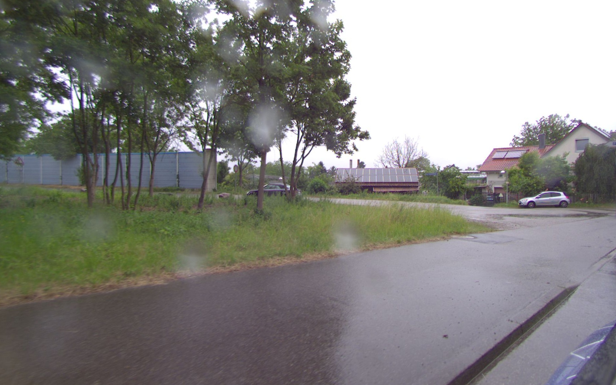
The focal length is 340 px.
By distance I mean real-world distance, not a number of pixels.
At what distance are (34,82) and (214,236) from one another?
713cm

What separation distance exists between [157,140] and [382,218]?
2028 cm

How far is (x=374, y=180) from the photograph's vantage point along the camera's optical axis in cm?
4189

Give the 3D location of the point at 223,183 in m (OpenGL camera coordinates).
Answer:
(-11.96, 1.17, -48.19)

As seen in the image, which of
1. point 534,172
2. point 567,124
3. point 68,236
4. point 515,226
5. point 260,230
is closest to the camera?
point 68,236

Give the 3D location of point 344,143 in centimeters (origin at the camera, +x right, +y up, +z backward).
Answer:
(201, 264, -1892)

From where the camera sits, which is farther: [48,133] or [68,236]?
[48,133]

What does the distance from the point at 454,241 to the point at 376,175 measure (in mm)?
34352

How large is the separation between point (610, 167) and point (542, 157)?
602cm

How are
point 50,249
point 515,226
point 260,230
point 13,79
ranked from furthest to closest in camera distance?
point 515,226 > point 13,79 > point 260,230 > point 50,249

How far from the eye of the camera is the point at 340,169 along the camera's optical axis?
44888mm

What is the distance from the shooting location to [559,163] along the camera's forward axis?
35038 millimetres

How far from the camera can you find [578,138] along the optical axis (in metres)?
37.3

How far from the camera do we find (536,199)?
3233cm

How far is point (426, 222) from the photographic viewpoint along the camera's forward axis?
11275 millimetres

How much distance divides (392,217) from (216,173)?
38.6 metres

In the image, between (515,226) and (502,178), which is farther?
(502,178)

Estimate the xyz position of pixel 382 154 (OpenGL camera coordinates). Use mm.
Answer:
(10522, 5232, -48427)

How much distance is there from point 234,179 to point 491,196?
3163 centimetres

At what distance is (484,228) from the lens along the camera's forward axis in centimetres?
1124

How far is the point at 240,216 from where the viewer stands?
461 inches

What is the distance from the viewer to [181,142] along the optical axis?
26.7 meters

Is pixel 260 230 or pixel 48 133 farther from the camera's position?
pixel 48 133
